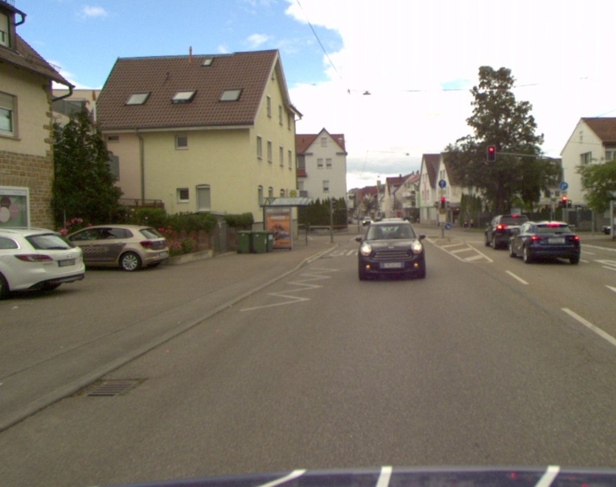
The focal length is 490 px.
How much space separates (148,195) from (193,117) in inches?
205

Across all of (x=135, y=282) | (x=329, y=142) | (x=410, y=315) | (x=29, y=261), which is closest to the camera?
(x=410, y=315)

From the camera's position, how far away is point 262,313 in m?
9.67

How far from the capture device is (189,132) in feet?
96.7

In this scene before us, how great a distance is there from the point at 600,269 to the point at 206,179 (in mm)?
21399

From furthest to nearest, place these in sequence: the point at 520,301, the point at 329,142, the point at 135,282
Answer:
the point at 329,142 > the point at 135,282 > the point at 520,301

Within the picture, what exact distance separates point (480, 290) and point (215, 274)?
865 cm

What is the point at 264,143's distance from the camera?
3086 cm

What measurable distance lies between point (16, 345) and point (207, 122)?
878 inches

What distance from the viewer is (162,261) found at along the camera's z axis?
17.1 m

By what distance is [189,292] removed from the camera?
12.8 meters

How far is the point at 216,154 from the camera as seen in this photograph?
2919cm

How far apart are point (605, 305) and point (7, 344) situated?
394 inches

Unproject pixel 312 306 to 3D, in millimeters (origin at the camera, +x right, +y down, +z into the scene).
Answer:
(172, 1247, 10148)

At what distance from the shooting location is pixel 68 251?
12205mm

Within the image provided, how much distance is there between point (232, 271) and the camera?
17.2 metres

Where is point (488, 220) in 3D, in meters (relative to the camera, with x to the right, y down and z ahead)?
(22.48, -2.83, 57.97)

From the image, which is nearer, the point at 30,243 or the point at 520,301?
the point at 520,301

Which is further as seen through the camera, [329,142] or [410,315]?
[329,142]

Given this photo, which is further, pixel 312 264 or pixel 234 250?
pixel 234 250

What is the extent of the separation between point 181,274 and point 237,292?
4.38m

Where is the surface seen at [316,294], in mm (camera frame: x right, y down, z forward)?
(304, 1183, 11656)

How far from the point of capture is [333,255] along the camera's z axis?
79.5ft
